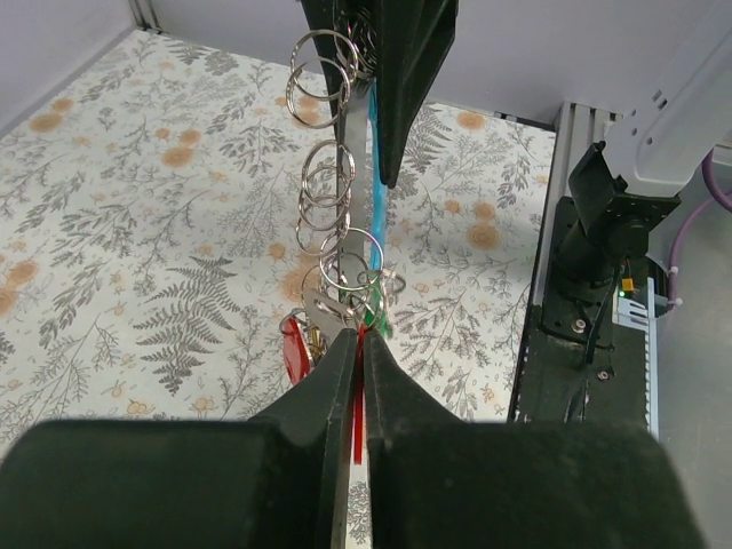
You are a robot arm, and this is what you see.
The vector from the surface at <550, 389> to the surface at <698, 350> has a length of 6.8 inches.
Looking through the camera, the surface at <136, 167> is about 22.4 inches away.
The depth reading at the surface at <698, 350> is 18.0 inches.
